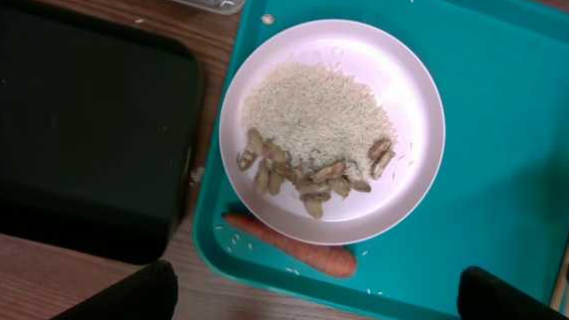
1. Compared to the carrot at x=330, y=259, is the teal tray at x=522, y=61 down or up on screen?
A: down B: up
B
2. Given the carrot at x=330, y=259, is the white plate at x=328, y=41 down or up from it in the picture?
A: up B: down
A
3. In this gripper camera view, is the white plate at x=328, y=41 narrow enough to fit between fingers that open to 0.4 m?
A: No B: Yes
B
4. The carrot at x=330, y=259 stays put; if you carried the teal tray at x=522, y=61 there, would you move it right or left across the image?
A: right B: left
B
